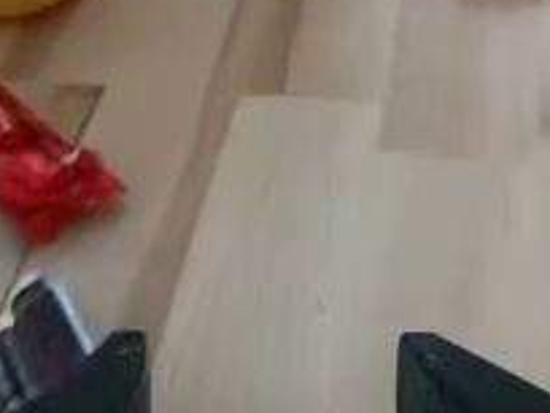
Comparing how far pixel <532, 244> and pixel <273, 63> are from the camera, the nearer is pixel <532, 244>.
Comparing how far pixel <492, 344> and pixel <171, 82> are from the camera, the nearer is pixel <492, 344>.
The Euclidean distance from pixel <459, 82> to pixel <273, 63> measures 2.2 in.
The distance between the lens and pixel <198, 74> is 10.9 in.
